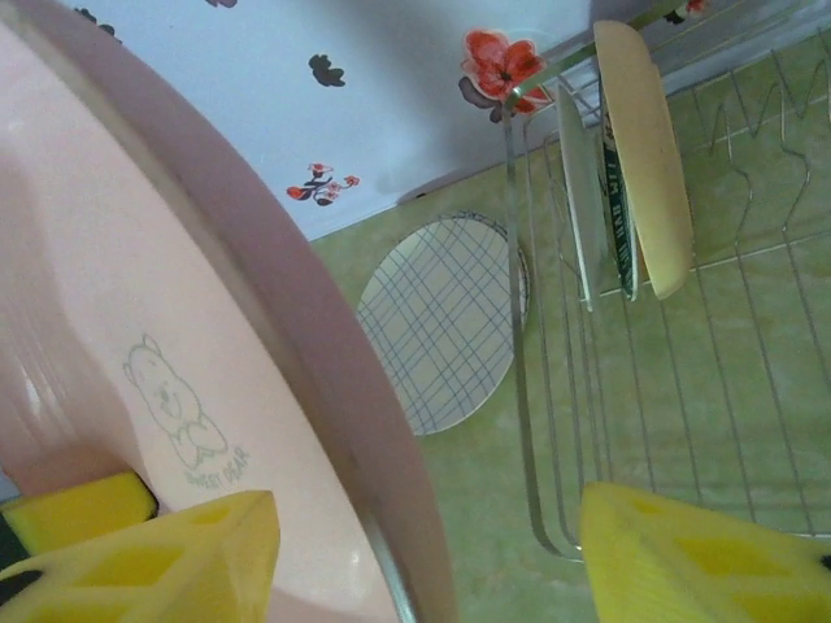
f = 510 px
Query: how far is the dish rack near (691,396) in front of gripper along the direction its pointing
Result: 0.263 metres from the fingertips.
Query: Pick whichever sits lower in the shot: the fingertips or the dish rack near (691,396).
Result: The fingertips are lower in the shot.
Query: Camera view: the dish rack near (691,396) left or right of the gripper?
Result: I'm going with right.
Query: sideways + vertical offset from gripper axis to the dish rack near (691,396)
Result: Move the gripper 0.213 metres to the right and 0.154 metres down.
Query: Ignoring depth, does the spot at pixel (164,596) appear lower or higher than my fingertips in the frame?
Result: The spot at pixel (164,596) is lower in the frame.
